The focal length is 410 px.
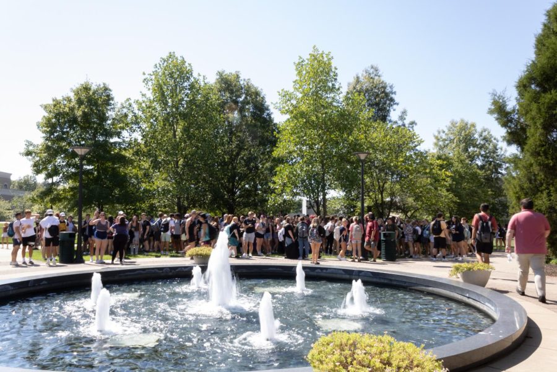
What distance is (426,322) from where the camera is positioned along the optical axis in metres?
7.66

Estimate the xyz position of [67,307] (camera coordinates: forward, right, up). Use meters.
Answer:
(8.94, -4.58, -2.63)

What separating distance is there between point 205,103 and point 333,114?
12102 mm

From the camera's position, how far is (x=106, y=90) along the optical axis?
35.9 metres

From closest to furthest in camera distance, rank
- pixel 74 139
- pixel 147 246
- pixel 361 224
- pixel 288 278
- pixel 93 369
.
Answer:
pixel 93 369, pixel 288 278, pixel 361 224, pixel 147 246, pixel 74 139

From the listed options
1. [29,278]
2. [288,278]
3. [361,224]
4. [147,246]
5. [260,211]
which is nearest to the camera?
[29,278]

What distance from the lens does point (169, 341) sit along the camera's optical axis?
6445mm

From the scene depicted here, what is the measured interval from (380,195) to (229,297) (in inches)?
976

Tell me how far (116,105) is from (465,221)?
98.2ft

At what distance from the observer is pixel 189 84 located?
114 feet

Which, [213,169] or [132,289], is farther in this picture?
[213,169]

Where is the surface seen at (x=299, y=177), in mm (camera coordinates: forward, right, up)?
(29375, 1526, 641)

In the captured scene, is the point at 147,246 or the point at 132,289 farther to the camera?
the point at 147,246

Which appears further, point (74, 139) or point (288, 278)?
point (74, 139)

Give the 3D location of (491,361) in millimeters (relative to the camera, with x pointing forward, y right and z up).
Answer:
(4930, 2549, -2097)

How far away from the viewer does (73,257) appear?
15695 millimetres

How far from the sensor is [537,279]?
8.37 m

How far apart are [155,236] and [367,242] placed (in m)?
10.4

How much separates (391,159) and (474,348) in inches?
1054

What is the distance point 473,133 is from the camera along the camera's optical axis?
191ft

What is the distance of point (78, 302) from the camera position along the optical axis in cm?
948

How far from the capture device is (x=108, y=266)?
47.0 feet

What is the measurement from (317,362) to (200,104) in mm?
33357
